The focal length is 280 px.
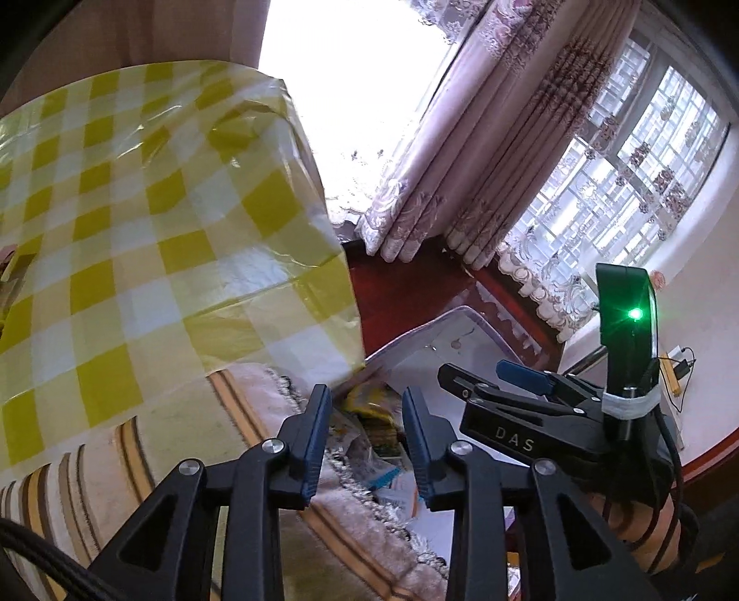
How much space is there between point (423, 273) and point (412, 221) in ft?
1.516

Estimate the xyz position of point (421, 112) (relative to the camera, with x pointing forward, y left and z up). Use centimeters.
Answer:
(82.8, -20.6, 74.6)

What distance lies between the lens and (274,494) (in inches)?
2.40

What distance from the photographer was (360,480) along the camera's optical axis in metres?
0.265

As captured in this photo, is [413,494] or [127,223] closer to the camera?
[127,223]

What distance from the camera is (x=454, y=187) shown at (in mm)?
1059

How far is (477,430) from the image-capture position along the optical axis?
0.415 feet

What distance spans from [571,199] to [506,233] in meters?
0.497

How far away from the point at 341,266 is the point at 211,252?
5.02 inches

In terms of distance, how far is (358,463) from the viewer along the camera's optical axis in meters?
0.274

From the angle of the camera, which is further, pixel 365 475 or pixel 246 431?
pixel 365 475

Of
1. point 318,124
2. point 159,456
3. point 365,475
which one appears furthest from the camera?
point 318,124

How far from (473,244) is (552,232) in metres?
0.520

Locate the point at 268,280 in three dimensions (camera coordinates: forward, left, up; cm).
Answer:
(24.6, 8.6, 3.3)

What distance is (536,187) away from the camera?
120.5 centimetres

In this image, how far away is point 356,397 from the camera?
1.064ft

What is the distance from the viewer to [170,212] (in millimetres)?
239
